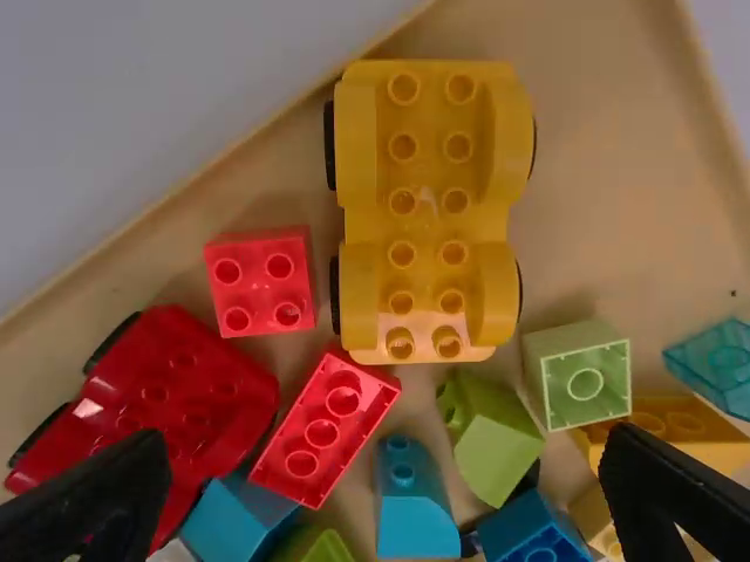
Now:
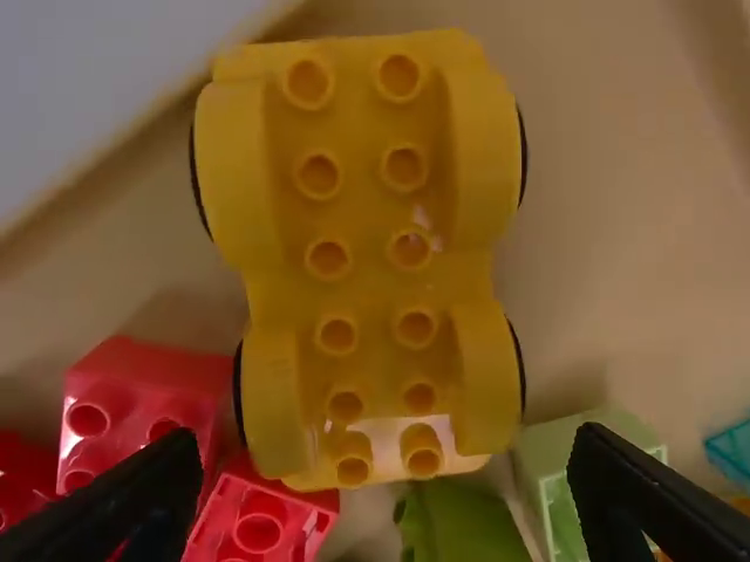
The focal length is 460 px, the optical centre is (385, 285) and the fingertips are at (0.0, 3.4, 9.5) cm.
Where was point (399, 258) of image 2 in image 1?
[447, 206]
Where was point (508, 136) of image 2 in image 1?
[526, 132]
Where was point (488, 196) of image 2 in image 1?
[510, 170]
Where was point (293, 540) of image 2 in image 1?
[366, 409]
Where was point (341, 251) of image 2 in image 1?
[411, 198]
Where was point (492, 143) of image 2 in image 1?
[516, 136]
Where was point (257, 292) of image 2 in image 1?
[353, 220]
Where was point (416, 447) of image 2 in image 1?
[446, 337]
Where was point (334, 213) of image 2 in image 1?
[410, 173]
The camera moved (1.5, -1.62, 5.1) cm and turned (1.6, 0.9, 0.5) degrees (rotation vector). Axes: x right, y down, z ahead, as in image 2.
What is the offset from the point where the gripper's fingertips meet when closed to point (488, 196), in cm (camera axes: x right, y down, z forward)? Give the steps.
Match in image 1: (510, 170)
Lens distortion: small
With the camera's turn undone = (510, 170) rotated by (-1.6, -0.9, -0.5) degrees = (501, 183)
Shift in x = 501 - 488 = 13 px
Pixels from centre = 501 - 385 = 116 px
Depth = (focal length · move right - pixels from centre · move ahead) / shift = (460 · 1.5 - 116 · 5.1) / 13 = (690 - 591.6) / 13 = 98.4 / 13 = 7.6 cm
Right of the camera = (x - centre x) · depth / focal length = (488 - 385) · 7.6 / 460 = 1.7 cm
Down from the camera = (y - centre y) · depth / focal length = (196 - 285) · 7.6 / 460 = -1.5 cm
Offset = (right, down, depth) - fingertips = (1.7, -1.5, 7.6) - (0.0, 3.4, 9.5) = (1.7, -4.9, -1.9) cm
Would the fingertips close on that exact spot? no
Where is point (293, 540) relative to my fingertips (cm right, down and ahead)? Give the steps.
Match in image 1: (366, 409)
Lens distortion: small
With the camera's turn undone = (366, 409) rotated by (-1.6, -0.9, -0.5) degrees = (360, 423)
Shift in y = 423 - 540 = -117 px
Pixels from centre = 423 - 285 = 138 px
Depth = (focal length · move down - pixels from centre · move ahead) / shift = (460 · (-1.62) - 138 · 5.1) / (-117) = (-745.2 - 703.8) / (-117) = -1449 / (-117) = 12.4 cm
Right of the camera = (x - centre x) · depth / focal length = (293 - 385) · 12.4 / 460 = -2.5 cm
Down from the camera = (y - centre y) · depth / focal length = (540 - 285) · 12.4 / 460 = 6.9 cm
Offset = (right, down, depth) - fingertips = (-2.5, 6.9, 12.4) - (0.0, 3.4, 9.5) = (-2.5, 3.5, 2.9) cm
Would the fingertips close on that exact spot? no
